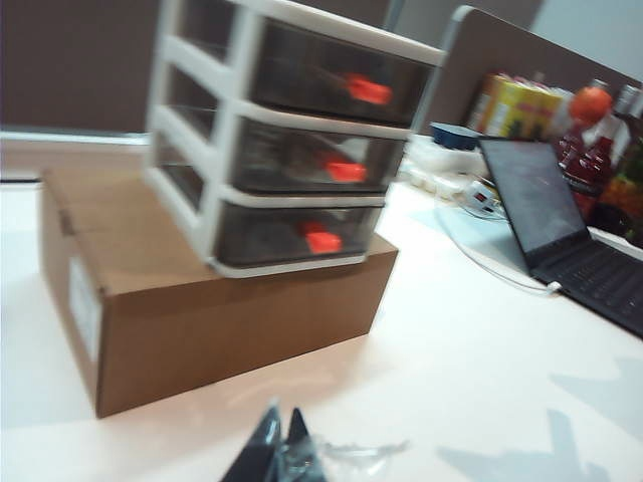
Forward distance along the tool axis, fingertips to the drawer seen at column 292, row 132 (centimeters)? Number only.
19.9
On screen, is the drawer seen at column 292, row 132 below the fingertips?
no
